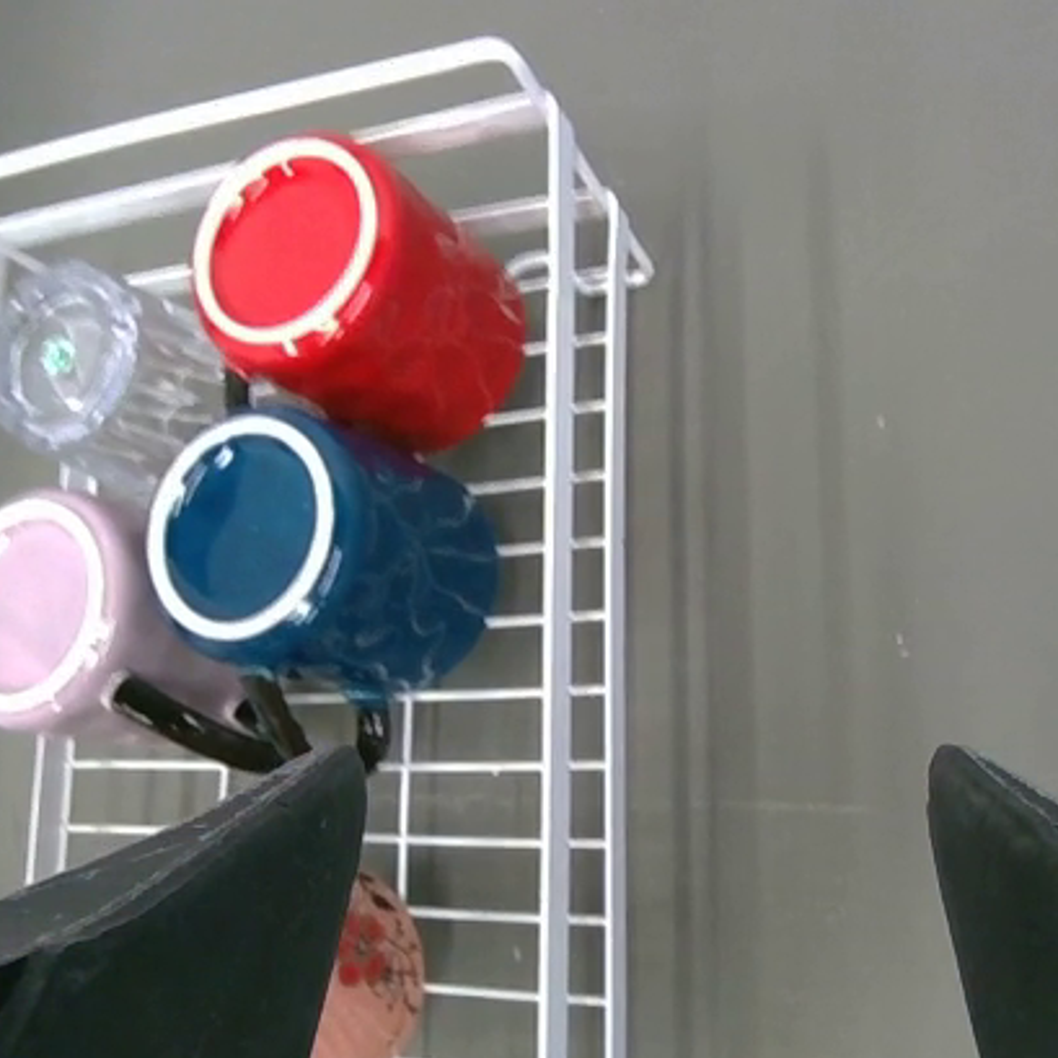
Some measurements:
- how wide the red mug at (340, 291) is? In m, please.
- About 0.079 m
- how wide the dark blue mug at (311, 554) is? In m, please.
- About 0.081 m
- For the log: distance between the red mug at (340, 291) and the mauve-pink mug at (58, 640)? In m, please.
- About 0.147 m
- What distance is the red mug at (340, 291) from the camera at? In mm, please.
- About 313 mm
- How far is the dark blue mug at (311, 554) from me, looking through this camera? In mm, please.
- About 299 mm
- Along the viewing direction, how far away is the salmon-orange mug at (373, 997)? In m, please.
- About 0.309 m
